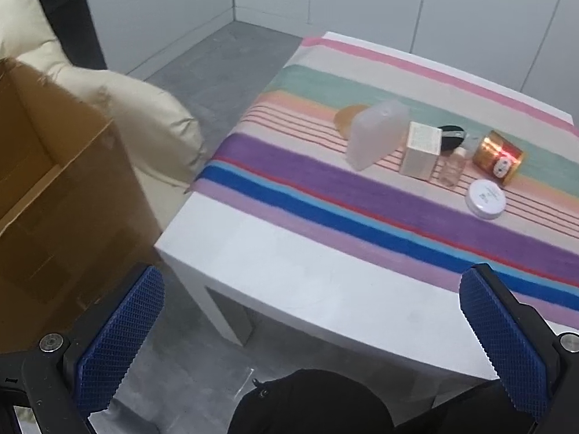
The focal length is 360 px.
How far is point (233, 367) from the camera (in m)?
0.672
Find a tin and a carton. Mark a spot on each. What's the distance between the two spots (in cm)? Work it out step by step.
Tin: at (498, 157), depth ≈ 42.9 cm
Carton: at (421, 149), depth ≈ 42.0 cm
Offset in the image plane ≈ 11.5 cm
Depth offset = 42.9 − 42.0 = 0.9 cm
Distance = √(offset in the image plane² + depth offset²) = √(11.5² + 0.9²) = 11.5 cm
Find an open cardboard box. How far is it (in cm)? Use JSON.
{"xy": [7, 191], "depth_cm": 40.8}
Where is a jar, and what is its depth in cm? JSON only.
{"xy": [486, 199], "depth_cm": 41.6}
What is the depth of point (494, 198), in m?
0.418
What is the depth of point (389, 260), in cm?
37.6
